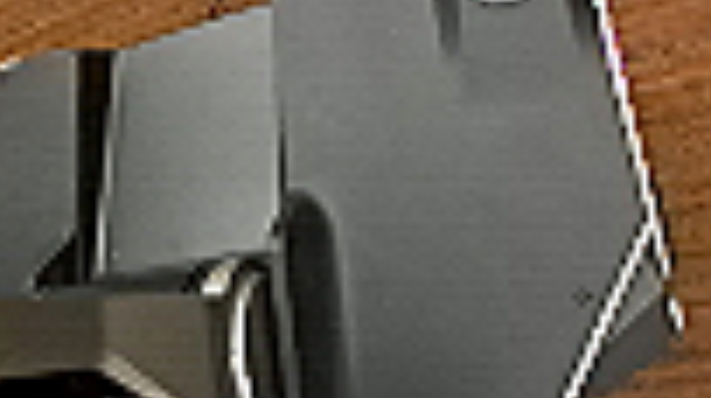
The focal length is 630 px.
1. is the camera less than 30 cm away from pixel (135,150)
nope
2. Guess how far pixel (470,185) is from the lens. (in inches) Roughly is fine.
17
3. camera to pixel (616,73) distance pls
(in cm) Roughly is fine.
41
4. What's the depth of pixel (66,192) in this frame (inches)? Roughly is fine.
20
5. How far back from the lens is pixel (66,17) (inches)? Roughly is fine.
27
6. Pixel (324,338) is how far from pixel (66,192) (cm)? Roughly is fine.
27
